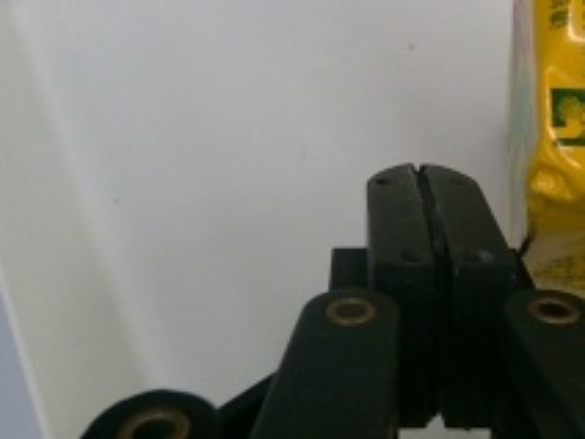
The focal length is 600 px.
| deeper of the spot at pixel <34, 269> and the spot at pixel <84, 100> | spot at pixel <84, 100> |
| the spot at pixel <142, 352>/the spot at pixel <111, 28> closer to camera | spot at pixel <142, 352> |
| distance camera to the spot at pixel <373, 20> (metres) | 0.197 |
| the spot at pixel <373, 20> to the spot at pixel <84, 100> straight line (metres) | 0.110 |
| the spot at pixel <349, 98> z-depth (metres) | 0.192 |
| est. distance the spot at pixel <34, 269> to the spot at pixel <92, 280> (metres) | 0.017 |
